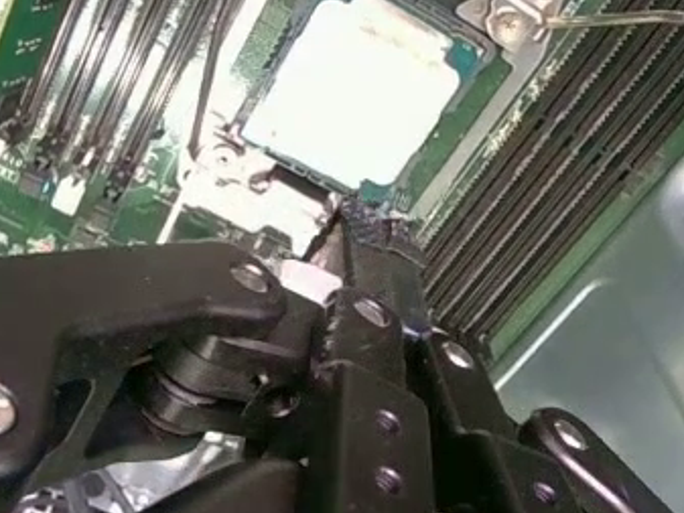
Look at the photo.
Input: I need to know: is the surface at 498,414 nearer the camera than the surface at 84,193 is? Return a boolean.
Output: True
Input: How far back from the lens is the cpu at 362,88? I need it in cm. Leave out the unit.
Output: 21.6
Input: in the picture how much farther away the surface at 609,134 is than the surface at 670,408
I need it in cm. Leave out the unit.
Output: 3.2
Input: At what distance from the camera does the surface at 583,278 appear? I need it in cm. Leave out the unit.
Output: 25.2
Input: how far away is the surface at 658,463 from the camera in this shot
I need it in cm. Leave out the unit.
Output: 19.3
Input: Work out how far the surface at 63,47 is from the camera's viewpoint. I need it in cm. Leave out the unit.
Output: 21.2
